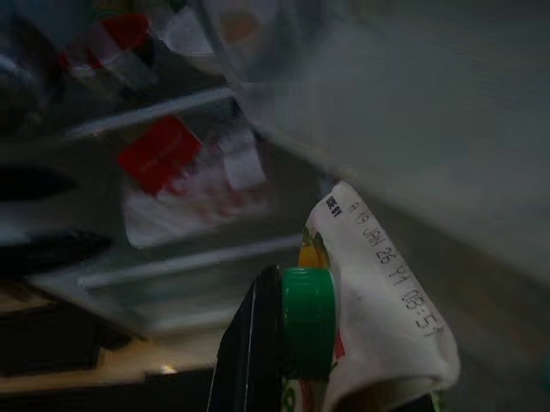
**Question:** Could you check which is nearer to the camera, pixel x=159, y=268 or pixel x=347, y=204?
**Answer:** pixel x=347, y=204

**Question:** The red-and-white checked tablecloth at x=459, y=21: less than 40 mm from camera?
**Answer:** can't see any red-and-white checked tablecloth

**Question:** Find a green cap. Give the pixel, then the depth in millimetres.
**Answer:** x=308, y=323, 76 mm

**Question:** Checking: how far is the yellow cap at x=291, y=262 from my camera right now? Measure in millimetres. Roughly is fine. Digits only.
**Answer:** yellow cap not visible

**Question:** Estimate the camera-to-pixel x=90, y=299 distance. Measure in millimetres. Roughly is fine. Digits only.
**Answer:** 611

